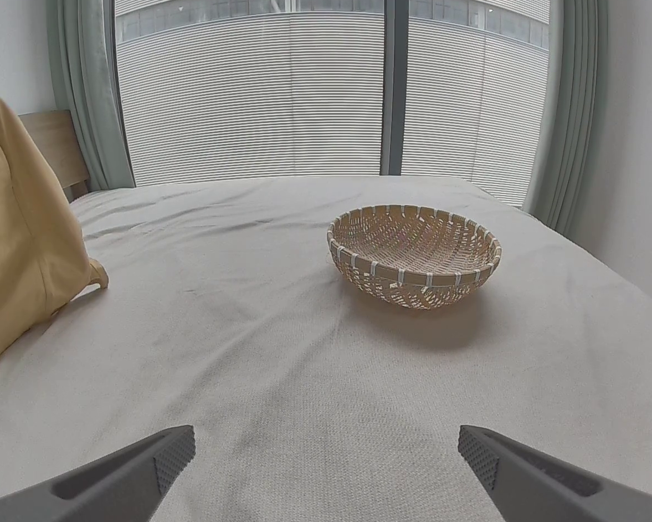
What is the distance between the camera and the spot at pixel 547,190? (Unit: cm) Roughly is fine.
130 cm

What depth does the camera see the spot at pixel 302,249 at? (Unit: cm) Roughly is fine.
58 cm

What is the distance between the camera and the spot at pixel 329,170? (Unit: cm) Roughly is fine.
149 cm

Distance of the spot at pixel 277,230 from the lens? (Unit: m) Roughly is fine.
0.68 m

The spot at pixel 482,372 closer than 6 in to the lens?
no

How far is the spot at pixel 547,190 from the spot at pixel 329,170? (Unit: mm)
1183 mm

